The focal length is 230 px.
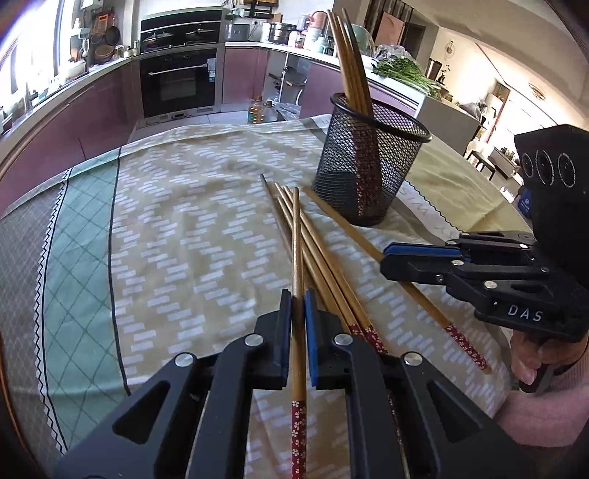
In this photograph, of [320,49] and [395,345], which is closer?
[395,345]

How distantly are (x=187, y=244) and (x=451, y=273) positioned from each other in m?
0.176

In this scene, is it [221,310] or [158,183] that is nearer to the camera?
[221,310]

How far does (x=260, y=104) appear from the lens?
1610mm

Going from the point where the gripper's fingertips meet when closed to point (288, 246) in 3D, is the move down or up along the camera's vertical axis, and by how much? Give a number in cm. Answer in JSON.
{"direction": "up", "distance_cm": 2.8}

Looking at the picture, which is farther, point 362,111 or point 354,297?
point 362,111

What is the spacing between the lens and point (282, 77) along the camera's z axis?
4.811ft

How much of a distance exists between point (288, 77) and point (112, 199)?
1.722 meters

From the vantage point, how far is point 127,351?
0.099 m

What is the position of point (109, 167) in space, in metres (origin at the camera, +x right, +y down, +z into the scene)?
(-0.227, -0.086, 0.196)

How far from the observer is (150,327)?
0.373 feet

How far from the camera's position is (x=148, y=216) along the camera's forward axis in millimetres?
166

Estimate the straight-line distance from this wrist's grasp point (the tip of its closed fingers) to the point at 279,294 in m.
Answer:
0.021

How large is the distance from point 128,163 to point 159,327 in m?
0.205

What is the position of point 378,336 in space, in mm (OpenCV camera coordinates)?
(53, 64, 132)

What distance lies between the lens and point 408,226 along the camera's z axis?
0.216 meters

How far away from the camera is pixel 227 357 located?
0.067 m

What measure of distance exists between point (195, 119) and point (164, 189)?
2.233 m

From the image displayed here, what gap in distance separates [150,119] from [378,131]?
245.7 cm

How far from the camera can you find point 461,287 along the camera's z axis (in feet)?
0.305

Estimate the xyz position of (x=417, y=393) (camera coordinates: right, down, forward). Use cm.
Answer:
(3.5, 4.5, 4.8)

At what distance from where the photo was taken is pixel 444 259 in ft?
0.369

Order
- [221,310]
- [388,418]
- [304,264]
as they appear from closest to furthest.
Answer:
[388,418]
[221,310]
[304,264]

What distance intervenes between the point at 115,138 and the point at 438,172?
1772mm

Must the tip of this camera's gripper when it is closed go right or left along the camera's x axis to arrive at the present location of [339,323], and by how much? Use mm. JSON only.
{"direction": "right", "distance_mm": 19}

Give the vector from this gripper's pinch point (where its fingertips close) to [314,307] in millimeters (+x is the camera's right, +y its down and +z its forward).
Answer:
(9, -3, -29)

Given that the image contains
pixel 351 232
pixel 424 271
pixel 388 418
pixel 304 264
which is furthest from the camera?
pixel 351 232
